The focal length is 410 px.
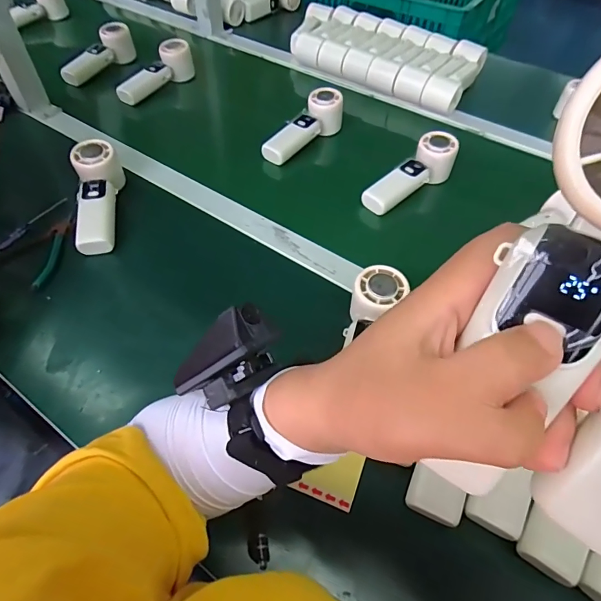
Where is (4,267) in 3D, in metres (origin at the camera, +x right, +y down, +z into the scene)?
(-0.344, -0.039, 0.477)

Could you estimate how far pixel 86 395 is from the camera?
15.40 inches

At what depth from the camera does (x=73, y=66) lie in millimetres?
750

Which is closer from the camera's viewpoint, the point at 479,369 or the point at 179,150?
the point at 479,369

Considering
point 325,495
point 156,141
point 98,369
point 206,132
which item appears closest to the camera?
point 325,495

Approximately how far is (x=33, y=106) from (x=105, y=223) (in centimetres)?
32.9

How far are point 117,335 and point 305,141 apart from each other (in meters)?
0.404

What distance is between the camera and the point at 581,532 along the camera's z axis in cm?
15.8

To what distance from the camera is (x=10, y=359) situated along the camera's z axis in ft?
1.363

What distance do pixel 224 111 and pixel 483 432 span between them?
1084 mm

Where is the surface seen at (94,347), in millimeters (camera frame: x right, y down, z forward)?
(-218, 50, 435)

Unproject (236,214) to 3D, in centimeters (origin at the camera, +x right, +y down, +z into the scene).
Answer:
(-8.6, -11.5, 54.6)

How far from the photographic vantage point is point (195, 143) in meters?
1.033

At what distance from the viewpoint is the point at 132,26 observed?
103.2 cm

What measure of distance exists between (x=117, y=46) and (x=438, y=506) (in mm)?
917

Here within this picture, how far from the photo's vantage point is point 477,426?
126 millimetres

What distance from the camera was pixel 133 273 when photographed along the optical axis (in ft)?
1.656

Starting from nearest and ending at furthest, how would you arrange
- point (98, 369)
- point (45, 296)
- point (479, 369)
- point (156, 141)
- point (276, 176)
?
point (479, 369)
point (98, 369)
point (45, 296)
point (276, 176)
point (156, 141)

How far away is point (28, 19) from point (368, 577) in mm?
1174

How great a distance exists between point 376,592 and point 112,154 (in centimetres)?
61.2

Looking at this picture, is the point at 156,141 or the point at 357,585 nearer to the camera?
the point at 357,585

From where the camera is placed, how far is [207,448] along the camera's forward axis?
0.248 metres

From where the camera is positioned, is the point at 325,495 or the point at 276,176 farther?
the point at 276,176
